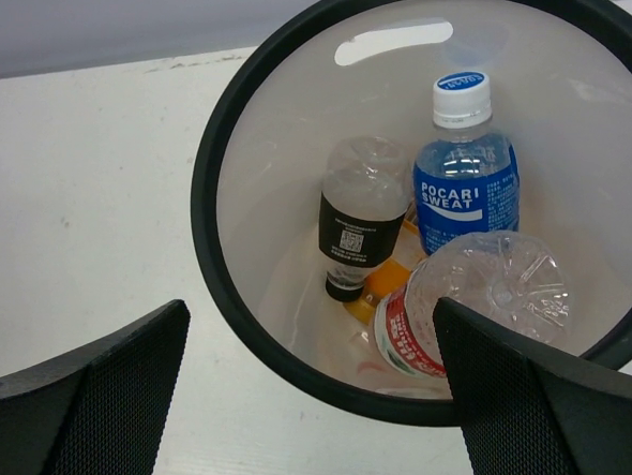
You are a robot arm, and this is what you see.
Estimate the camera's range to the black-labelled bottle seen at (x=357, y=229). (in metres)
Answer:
0.273 metres
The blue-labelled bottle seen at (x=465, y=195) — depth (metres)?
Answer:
0.237 metres
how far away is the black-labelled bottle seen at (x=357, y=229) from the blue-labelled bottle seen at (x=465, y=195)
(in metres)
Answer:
0.070 metres
